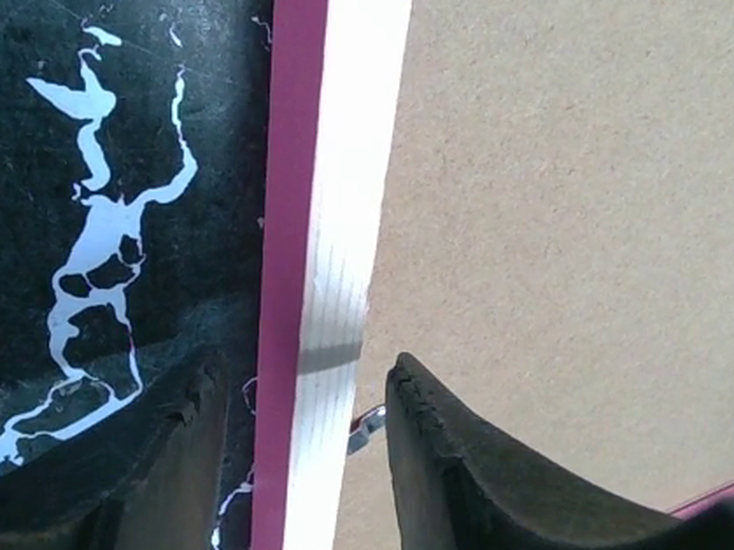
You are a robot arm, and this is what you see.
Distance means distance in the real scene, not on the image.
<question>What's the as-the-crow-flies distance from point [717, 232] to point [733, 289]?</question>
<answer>About 0.033 meters</answer>
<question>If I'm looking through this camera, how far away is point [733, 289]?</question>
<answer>About 0.237 meters</answer>
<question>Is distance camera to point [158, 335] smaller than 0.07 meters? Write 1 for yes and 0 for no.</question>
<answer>0</answer>
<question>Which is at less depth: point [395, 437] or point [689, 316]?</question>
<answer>Point [395, 437]</answer>
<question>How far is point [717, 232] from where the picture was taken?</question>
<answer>About 0.213 meters</answer>
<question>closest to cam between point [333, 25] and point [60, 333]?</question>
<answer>Point [333, 25]</answer>
